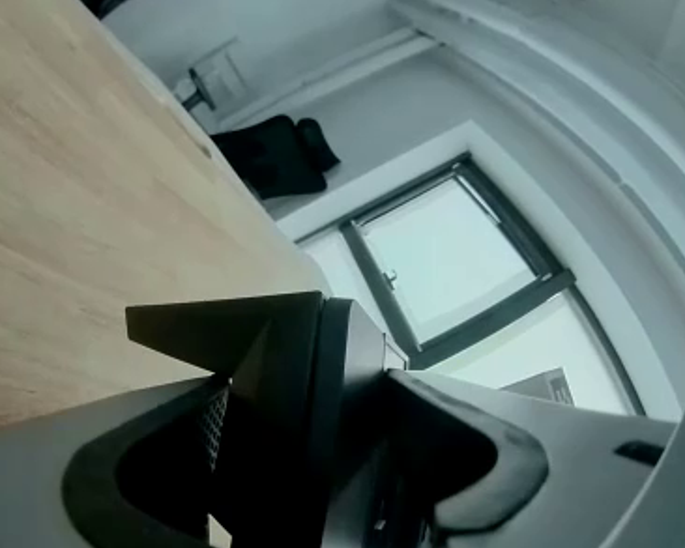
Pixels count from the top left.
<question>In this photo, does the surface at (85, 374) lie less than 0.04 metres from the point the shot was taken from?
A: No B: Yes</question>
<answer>A: No</answer>
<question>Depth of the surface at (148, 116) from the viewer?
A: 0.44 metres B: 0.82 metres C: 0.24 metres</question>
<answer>C: 0.24 metres</answer>
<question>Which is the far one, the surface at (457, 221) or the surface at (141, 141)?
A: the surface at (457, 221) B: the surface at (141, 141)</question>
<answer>A: the surface at (457, 221)</answer>
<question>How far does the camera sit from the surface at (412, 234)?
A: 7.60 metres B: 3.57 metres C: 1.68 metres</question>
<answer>C: 1.68 metres</answer>
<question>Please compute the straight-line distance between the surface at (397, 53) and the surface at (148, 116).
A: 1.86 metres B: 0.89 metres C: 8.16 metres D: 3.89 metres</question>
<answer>A: 1.86 metres</answer>
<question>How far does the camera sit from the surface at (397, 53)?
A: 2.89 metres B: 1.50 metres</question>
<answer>B: 1.50 metres</answer>
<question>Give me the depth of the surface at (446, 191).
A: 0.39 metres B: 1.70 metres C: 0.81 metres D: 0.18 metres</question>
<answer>B: 1.70 metres</answer>
